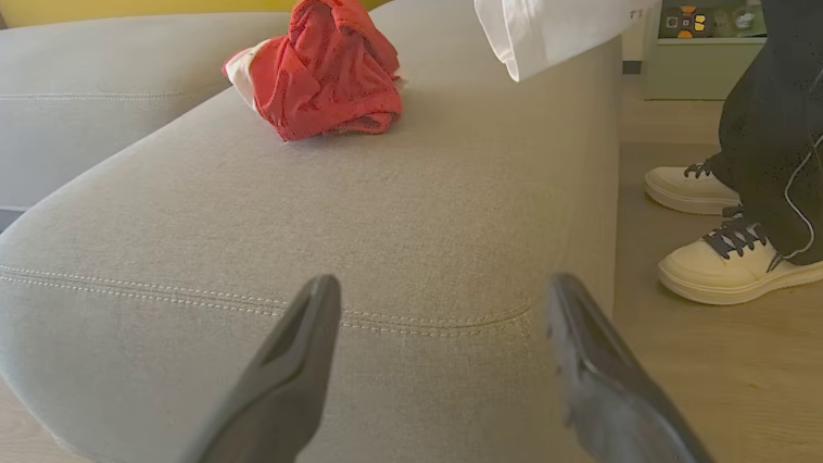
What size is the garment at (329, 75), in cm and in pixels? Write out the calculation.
Actual span ≈ 12.6 cm
Edges: (272, 124), (380, 33)
Apparent span = sqrt((380 - 272)^2 + (124 - 33)^2) = 141 px
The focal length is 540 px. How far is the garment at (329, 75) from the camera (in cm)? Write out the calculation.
Distance = focal length * actual span / apparent span = 540 * 12.6 / 141 = 48.3 cm
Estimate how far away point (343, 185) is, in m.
0.442
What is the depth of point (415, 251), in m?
0.379
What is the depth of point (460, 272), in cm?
36.7
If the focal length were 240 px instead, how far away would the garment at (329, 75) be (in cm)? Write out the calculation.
Distance = focal length * actual span / apparent span = 240 * 12.6 / 141 = 21.4 cm
